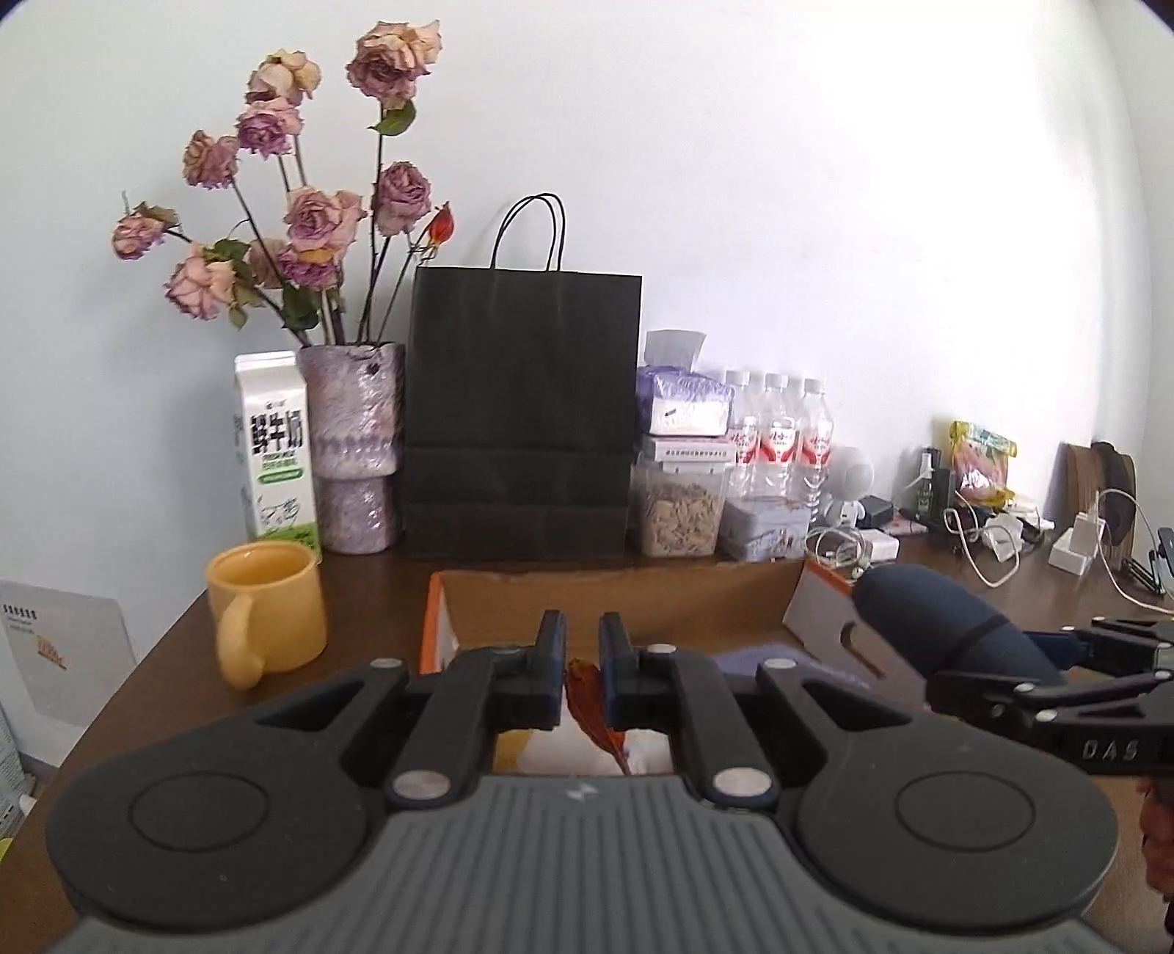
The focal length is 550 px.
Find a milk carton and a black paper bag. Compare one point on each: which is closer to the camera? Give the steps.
Milk carton: at (271, 389), depth ≈ 48.5 cm
Black paper bag: at (519, 412), depth ≈ 59.2 cm
Compare the depths: 48.5 < 59.2
Closer to the camera: milk carton
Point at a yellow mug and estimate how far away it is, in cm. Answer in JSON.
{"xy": [250, 614], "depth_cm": 33.4}
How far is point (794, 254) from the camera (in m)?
0.70
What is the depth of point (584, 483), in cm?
61.7
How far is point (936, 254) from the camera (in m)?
0.73
